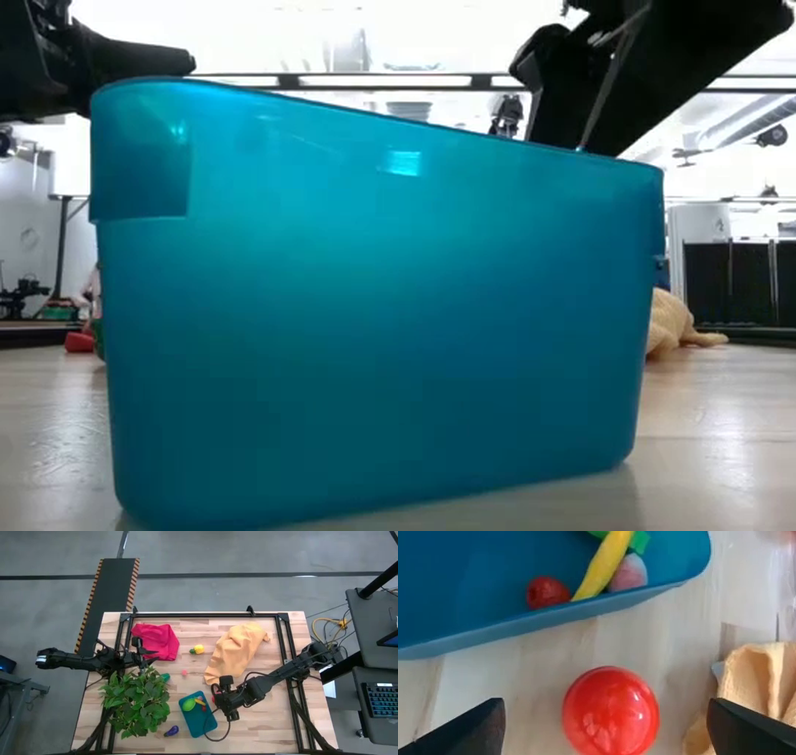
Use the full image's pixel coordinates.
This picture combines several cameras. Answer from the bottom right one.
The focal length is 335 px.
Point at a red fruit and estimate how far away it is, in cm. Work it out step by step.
Position in the image: (610, 715)
Edges: (562, 716), (659, 716)
Apparent span = 659 - 562 = 97 px
Real span ~ 5.2 cm
Distance from the camera = focal length * real span / apparent span = 335 * 5.2 / 97 = 18.0 cm
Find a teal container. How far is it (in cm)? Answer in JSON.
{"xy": [412, 565], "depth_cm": 20.3}
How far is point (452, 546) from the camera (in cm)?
20.9
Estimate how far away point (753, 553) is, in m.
0.246
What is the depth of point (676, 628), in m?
0.227
